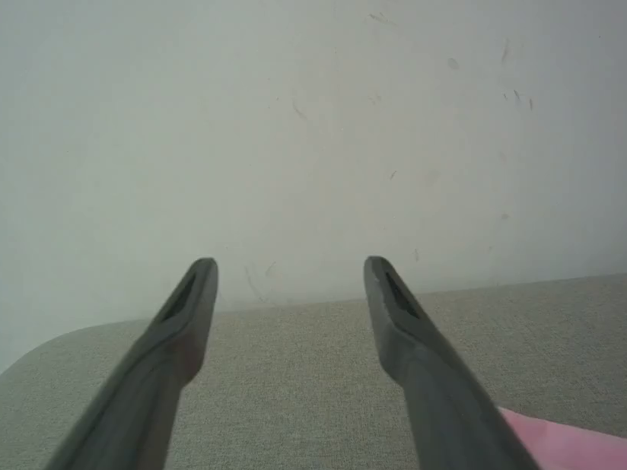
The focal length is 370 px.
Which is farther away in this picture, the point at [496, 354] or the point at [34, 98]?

the point at [34, 98]

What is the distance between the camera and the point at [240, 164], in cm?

about 51.7 cm

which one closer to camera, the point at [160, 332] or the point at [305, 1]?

the point at [160, 332]

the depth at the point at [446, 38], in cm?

about 44.4 cm

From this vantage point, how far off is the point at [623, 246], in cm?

about 54.9 cm

